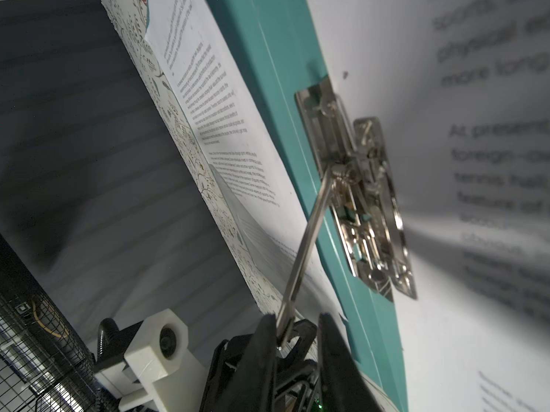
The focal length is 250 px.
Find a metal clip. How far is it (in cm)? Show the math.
Position in the image: (363, 198)
Endpoints: (326, 77), (392, 283)
Size in pixels = √((392 - 326)² + (283 - 77)²) = 216 px
True size ≈ 8.3 cm
Depth = focal length × true size / size in pixels = 250 × 8.3 / 216 = 9.6 cm
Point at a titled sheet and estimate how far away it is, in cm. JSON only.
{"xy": [183, 36], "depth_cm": 17.7}
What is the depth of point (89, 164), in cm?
46.8
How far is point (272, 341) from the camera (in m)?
0.078
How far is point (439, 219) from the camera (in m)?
0.073
